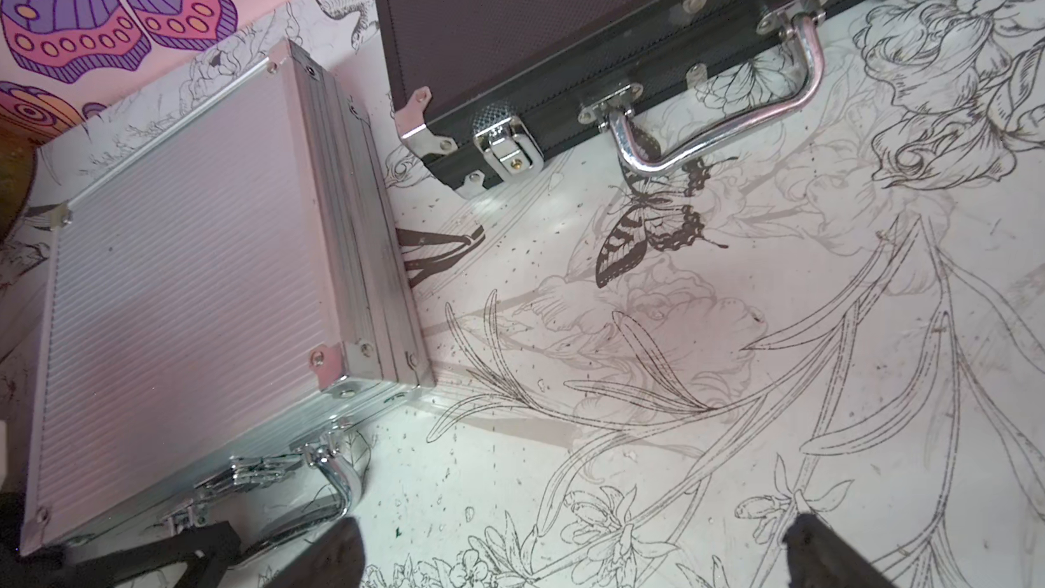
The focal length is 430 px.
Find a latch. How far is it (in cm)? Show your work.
Pixel: (506, 144)
Edge pixels: (492, 123), (525, 174)
Size in pixels = √((525 - 492)² + (174 - 123)²) = 61 px
Real size ≈ 3.1 cm
Distance from the camera = focal length × real size / size in pixels = 430 × 3.1 / 61 = 21.9 cm
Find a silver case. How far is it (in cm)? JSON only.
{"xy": [226, 261], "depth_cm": 24.2}
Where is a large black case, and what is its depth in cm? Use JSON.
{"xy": [536, 16], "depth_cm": 20.7}
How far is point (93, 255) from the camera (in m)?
0.278
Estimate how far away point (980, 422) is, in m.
0.165
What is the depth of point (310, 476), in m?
0.251
